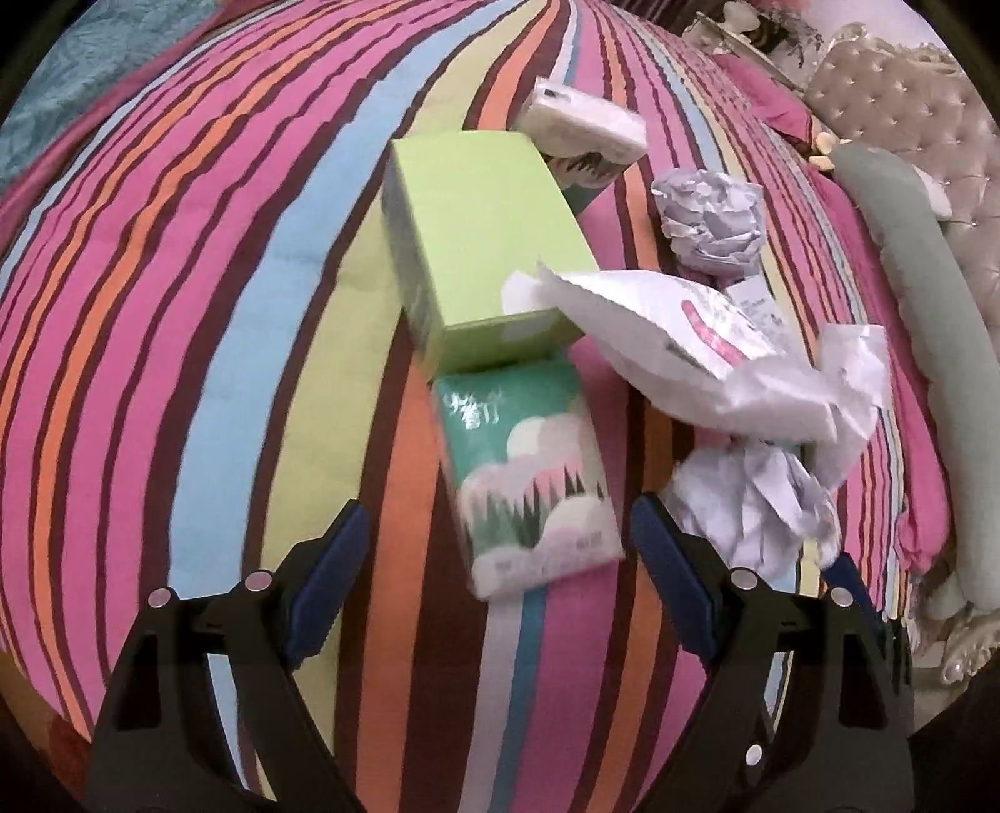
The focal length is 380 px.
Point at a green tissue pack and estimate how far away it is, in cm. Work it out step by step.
Position in the image: (532, 482)
Endpoints: (500, 369), (549, 582)
Size in the image = √((549 - 500)² + (582 - 369)²) = 219 px
True size ≈ 7.0 cm
Distance from the camera = focal length × true size / size in the image = 380 × 7.0 / 219 = 12.1 cm
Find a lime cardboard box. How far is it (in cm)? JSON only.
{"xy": [475, 244], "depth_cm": 10.3}
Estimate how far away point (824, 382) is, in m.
0.078
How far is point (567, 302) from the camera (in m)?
0.098
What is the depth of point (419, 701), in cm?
10.2
